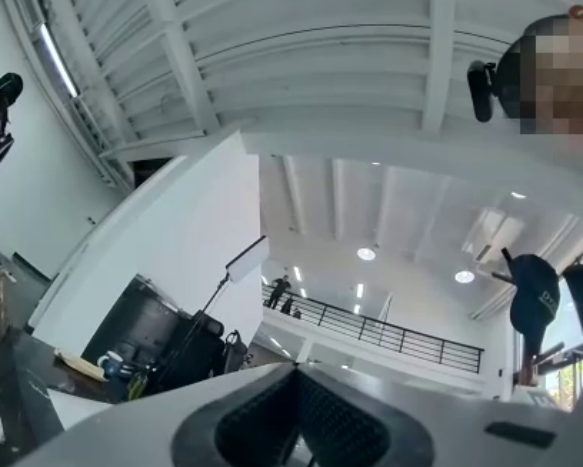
Can you tell me whether the spot at (490, 297) or the spot at (460, 194) is closer to the camera? The spot at (460, 194)
Report the depth value at the spot at (403, 326). Measure in metres. No need to be exact. 5.8 m
Depth estimate for the spot at (255, 346), please. Measure in metres. No need to be exact. 8.2 m
